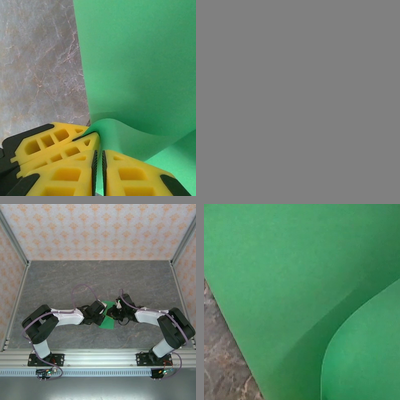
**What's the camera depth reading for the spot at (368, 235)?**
9.8 centimeters

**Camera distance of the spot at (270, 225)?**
9.6 centimeters

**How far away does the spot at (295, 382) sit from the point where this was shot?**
9.6 centimeters

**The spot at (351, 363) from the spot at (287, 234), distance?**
3.5 centimeters

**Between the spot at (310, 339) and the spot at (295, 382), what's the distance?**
1.1 centimeters

